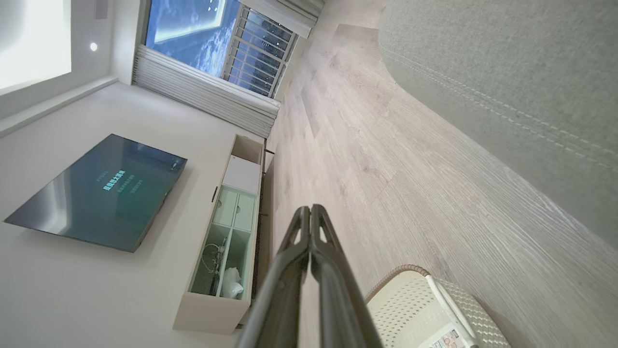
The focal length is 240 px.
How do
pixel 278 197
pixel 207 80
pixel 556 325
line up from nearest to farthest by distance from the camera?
pixel 556 325 < pixel 278 197 < pixel 207 80

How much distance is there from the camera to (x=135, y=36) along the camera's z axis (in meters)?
3.160

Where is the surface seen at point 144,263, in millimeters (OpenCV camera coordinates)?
(-1091, 594, 1590)

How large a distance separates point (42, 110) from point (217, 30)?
2317 millimetres

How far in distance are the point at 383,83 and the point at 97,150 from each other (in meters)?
2.409

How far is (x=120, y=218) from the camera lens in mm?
1656

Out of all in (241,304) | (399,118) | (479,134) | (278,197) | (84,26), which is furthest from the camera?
(84,26)

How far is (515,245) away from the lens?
0.429 metres

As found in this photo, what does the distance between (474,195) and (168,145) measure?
2.976 metres

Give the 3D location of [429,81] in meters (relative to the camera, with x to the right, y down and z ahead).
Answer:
(0.170, -0.130, 0.334)

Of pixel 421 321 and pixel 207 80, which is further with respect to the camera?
pixel 207 80

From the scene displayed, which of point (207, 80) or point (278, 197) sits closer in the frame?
point (278, 197)

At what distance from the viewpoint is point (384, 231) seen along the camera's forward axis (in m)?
0.759

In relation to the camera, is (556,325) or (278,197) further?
(278,197)

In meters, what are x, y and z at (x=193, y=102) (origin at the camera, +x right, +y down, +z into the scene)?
(-1.778, -1.115, 3.713)

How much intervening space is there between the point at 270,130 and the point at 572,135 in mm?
3973

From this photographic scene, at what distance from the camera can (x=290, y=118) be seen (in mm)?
2780

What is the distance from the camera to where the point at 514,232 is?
0.437 m

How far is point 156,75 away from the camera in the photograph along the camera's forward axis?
11.332 feet

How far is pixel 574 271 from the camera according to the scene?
1.132 feet

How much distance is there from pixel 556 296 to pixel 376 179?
568 mm

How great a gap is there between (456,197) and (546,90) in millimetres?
436

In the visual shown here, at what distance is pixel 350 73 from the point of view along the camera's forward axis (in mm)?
1480
